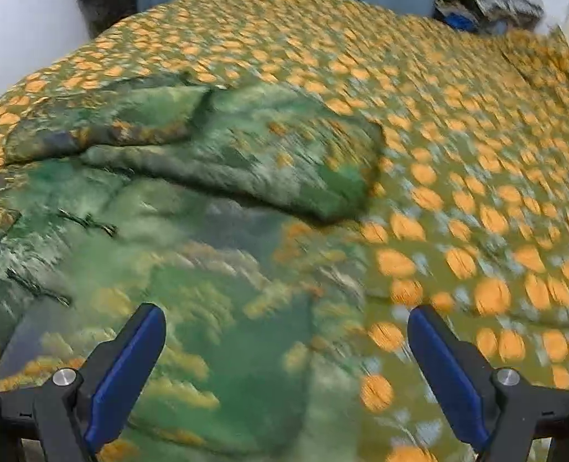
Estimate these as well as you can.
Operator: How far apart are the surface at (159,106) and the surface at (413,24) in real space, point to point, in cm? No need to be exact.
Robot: Estimated: 133 cm.
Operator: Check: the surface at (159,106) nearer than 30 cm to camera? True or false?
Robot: false
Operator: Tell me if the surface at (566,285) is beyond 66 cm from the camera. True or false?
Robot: false
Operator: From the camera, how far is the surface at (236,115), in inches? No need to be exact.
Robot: Looks like 18 in.
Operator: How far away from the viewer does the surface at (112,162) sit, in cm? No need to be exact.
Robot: Depth: 38 cm.
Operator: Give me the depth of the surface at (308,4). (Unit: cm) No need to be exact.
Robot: 125 cm.
